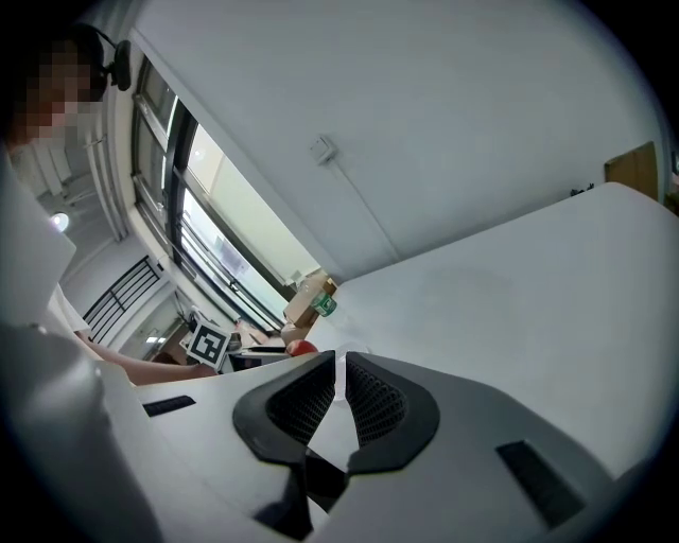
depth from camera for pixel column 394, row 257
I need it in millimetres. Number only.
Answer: 656
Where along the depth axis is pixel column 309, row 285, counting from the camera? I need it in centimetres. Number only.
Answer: 45.9
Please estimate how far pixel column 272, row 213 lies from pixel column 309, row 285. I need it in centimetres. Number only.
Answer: 86.7
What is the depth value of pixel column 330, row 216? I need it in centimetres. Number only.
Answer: 64.4
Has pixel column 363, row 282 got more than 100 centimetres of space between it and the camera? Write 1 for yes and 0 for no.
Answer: 0
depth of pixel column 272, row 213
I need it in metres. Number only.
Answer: 1.070
